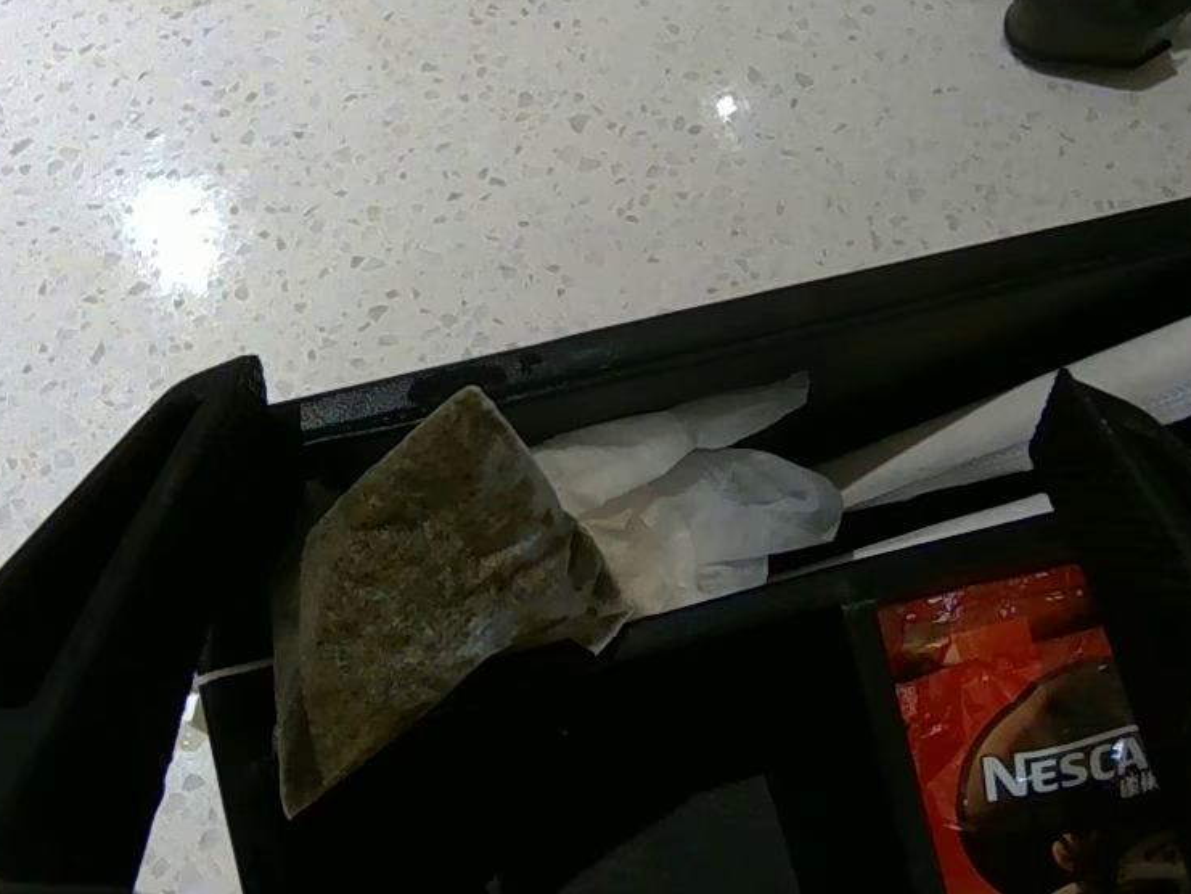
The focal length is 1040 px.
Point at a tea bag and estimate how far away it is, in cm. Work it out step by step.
Pixel: (450, 570)
Edge pixels: (277, 658), (560, 502)
Size in pixels = √((560 − 277)² + (658 − 502)²) = 323 px
Physical size ≈ 3.6 cm
Depth = focal length × physical size ÷ size in pixels = 1040 × 3.6 ÷ 323 = 11.6 cm
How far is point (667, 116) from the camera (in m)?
0.251
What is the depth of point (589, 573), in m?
0.120
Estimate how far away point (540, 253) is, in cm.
23.8
